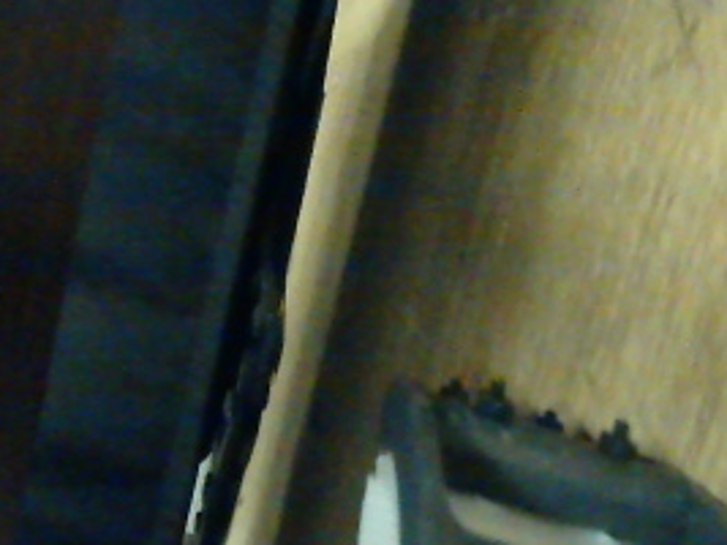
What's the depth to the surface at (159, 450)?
~46.4 centimetres
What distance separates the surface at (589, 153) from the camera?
~11.7 centimetres
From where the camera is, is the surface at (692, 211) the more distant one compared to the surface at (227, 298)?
No
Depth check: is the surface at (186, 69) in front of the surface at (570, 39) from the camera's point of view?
No
